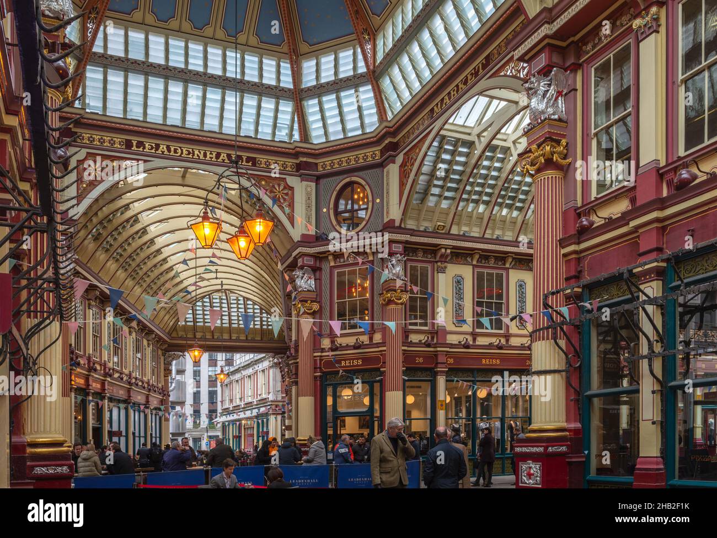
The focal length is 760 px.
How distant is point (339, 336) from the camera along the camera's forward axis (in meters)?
25.6

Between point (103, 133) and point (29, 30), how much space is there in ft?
66.4

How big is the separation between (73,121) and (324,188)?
798 inches

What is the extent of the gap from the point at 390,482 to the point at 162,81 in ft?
65.0

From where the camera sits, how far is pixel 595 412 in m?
11.9

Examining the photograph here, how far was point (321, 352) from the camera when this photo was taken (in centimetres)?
2575

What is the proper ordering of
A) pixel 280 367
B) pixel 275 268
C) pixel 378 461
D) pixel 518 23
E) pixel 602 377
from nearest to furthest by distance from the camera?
pixel 378 461
pixel 602 377
pixel 518 23
pixel 275 268
pixel 280 367

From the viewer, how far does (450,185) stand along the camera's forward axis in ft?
83.9

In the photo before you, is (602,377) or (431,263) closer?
(602,377)

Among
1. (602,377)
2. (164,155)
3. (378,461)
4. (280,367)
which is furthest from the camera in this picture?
(280,367)

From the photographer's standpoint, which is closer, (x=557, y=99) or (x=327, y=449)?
(x=557, y=99)

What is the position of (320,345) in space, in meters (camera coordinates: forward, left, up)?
(25.92, 1.29, -2.59)

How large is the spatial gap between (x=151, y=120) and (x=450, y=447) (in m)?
19.9

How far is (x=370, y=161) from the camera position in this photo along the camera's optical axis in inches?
1017

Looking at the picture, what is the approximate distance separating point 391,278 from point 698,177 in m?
14.4

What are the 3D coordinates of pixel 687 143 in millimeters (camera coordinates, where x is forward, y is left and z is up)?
(10156, -4387, 1670)

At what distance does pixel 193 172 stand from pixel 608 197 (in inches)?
708

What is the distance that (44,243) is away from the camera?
14773mm

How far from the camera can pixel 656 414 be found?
10.2m

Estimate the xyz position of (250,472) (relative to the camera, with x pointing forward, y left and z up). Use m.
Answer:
(16.86, 2.39, -4.49)

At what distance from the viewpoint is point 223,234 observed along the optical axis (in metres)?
38.4

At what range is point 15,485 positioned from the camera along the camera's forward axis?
492 inches

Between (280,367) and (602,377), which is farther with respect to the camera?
(280,367)
